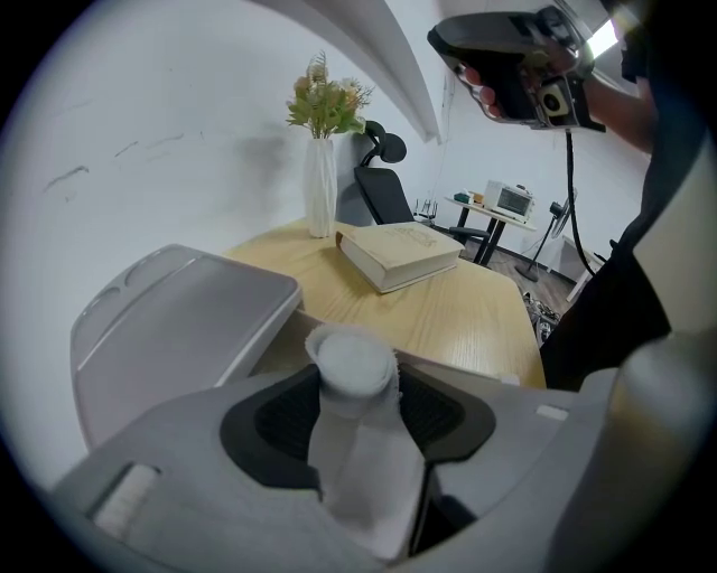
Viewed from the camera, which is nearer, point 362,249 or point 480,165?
point 362,249

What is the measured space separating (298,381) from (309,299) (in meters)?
0.182

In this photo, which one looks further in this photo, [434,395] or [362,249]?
[362,249]

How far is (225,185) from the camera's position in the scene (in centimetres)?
26.7

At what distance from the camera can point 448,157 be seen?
8.048 ft

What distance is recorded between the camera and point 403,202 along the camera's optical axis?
0.890 m

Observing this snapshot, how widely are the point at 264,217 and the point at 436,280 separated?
43.7 centimetres

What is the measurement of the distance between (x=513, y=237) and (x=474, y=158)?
5.417 ft

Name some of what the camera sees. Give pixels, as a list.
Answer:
- roll (355, 369)
- lid (178, 325)

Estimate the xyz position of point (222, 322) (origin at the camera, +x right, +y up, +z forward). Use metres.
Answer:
(-0.090, -0.026, 0.093)

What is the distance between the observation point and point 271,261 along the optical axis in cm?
31.2

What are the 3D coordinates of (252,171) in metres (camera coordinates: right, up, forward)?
(-0.244, 0.258, 0.308)

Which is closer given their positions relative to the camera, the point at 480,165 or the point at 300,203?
the point at 300,203

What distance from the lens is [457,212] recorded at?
290.9 centimetres

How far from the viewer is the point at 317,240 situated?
395 millimetres

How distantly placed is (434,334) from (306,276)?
22.1 centimetres

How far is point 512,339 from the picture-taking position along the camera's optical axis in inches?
8.16

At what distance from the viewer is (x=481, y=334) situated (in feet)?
0.708
